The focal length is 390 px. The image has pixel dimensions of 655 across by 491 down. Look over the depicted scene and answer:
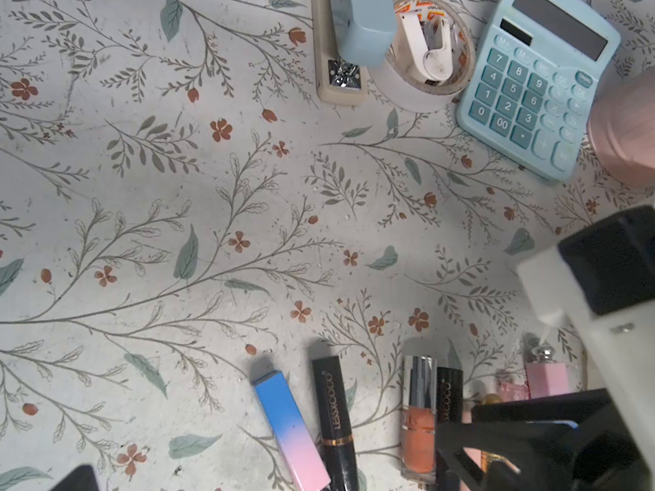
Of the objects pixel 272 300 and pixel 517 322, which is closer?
pixel 272 300

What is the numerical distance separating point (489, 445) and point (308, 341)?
0.402 feet

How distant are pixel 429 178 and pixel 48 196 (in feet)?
0.91

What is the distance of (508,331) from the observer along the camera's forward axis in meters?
0.32

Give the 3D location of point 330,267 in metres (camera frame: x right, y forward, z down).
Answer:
(0.001, 0.281, 0.015)

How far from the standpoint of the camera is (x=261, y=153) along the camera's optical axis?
0.28 meters

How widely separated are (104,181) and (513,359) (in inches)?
12.77

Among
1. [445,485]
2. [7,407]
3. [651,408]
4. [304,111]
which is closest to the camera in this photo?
[651,408]

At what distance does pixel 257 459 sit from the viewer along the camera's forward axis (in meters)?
0.23

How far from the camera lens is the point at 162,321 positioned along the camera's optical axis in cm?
23.2

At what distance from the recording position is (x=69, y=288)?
0.22 m

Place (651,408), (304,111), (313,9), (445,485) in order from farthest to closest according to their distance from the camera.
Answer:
(313,9) → (304,111) → (445,485) → (651,408)

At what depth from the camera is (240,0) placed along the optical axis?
0.31 meters

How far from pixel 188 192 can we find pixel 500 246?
0.25 m

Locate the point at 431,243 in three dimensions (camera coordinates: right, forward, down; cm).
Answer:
(8.0, 31.7, -0.1)

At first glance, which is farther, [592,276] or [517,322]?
[517,322]

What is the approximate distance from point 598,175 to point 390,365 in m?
0.28

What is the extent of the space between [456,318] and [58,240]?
0.28m

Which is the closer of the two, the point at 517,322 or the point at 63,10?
the point at 63,10

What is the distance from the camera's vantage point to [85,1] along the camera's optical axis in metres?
0.26

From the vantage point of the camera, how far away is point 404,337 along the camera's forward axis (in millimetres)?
289

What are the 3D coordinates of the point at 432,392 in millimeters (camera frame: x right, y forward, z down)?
(69, 264, 93)

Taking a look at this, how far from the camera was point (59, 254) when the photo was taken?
220 mm
